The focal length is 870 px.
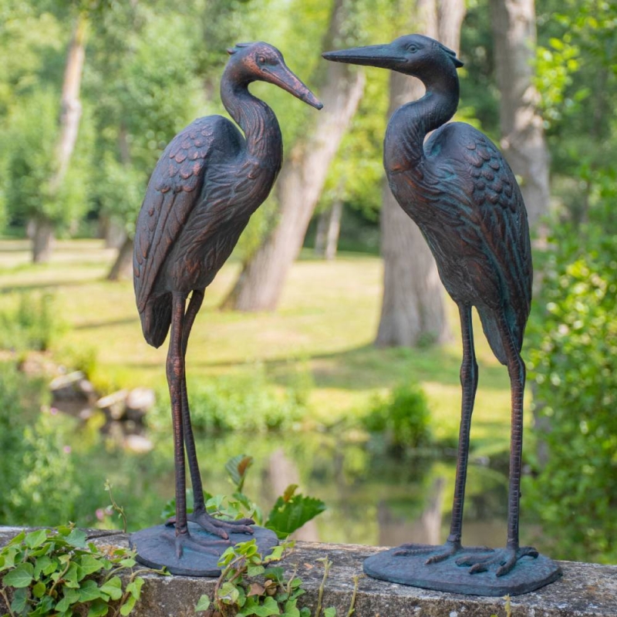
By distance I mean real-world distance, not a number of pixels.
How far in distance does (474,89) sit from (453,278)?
76.6ft

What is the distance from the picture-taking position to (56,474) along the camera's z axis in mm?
5719

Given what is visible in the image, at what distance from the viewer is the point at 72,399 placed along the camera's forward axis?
1131 centimetres

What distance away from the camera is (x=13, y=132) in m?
22.8

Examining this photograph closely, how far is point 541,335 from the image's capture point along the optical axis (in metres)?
5.19

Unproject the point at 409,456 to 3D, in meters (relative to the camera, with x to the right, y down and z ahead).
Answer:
(1.11, 1.63, 9.60)

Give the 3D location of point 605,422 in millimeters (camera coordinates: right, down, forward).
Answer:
(1654, 633, 4855)

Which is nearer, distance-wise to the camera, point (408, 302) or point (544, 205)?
point (544, 205)

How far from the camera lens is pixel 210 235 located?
2682mm

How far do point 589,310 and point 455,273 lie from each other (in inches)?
99.3

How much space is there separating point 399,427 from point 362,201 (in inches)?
753

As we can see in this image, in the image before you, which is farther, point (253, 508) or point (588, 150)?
point (588, 150)

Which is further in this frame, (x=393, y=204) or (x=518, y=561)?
(x=393, y=204)

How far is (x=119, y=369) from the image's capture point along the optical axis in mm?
11594

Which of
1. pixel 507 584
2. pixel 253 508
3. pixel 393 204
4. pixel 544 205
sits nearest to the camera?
pixel 507 584

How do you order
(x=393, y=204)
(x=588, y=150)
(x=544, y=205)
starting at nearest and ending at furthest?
(x=544, y=205) → (x=393, y=204) → (x=588, y=150)

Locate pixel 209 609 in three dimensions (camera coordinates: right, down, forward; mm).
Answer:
(-283, 861, 2494)

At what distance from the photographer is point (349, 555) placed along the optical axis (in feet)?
9.39

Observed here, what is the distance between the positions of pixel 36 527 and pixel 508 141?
18.8 ft

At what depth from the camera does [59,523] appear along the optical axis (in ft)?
17.5

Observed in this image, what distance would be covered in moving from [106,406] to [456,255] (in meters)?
8.82

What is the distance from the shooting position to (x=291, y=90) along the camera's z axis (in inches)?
105

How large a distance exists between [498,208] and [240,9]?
568 inches
